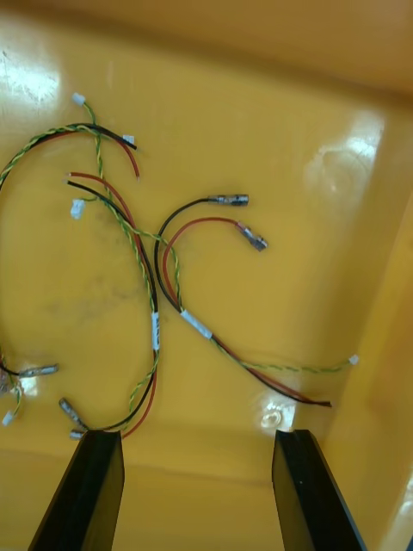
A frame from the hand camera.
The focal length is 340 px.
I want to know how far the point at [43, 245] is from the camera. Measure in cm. 19.1 cm or so.
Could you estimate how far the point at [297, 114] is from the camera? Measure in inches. Looks like 7.1 in.
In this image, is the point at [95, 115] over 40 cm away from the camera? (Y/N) N
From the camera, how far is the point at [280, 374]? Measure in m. It's roughly 0.222 m from the lens.
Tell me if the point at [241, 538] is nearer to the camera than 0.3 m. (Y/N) Y
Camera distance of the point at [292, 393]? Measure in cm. The point at [292, 393] sits about 22.6 cm away.
